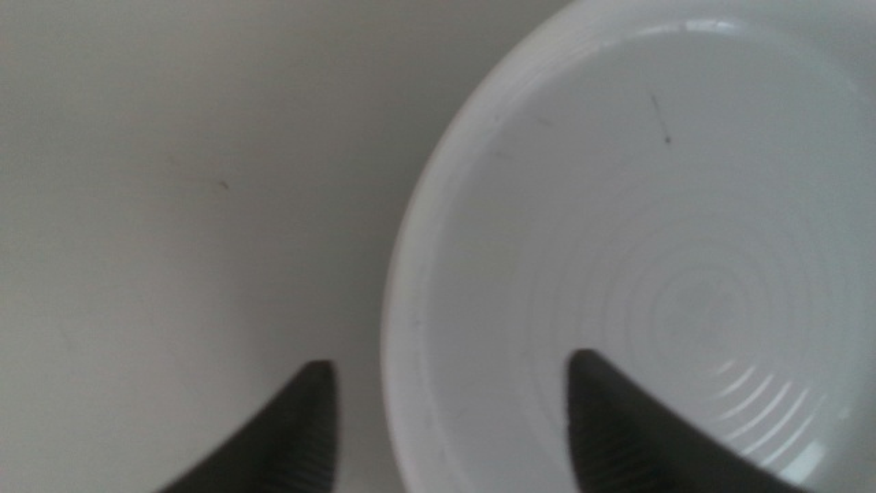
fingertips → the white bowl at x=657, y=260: 8.3 centimetres
